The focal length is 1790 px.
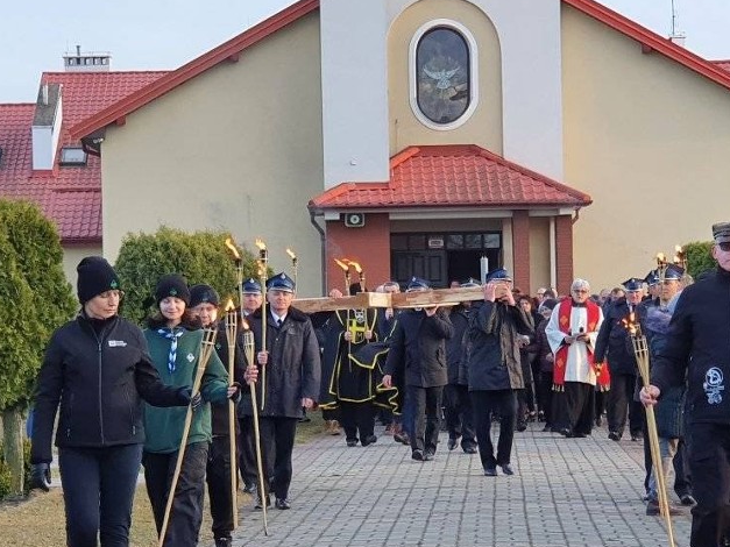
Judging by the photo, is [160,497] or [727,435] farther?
[160,497]

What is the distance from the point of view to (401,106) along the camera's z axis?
3436 centimetres

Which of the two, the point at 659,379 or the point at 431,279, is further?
the point at 431,279

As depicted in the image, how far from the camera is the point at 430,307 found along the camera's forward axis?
66.2ft

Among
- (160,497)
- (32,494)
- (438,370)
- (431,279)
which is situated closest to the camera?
(160,497)

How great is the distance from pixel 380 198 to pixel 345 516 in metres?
18.1

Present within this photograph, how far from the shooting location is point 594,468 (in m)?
18.6

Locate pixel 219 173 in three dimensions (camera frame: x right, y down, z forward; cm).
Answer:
(-281, -192, 3467)

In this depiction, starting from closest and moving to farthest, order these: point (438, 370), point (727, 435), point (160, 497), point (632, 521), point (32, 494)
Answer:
point (727, 435)
point (160, 497)
point (632, 521)
point (32, 494)
point (438, 370)

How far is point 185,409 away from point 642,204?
24.5 m

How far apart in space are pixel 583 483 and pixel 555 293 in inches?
561

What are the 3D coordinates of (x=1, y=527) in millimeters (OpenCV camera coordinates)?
(-2772, 1941, 13679)

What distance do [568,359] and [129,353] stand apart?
48.6 feet

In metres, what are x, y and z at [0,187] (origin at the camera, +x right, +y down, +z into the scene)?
(-9.64, -2.26, 47.55)

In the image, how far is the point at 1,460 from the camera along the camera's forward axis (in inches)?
689

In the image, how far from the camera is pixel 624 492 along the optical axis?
1588cm

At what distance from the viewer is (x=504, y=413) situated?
17.6m

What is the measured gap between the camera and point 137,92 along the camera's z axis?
34.1 metres

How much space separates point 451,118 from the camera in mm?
34324

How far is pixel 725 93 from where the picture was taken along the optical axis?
34403 mm

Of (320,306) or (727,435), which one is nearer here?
(727,435)

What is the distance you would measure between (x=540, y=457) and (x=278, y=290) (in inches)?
237

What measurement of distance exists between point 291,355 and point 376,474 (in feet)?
12.9
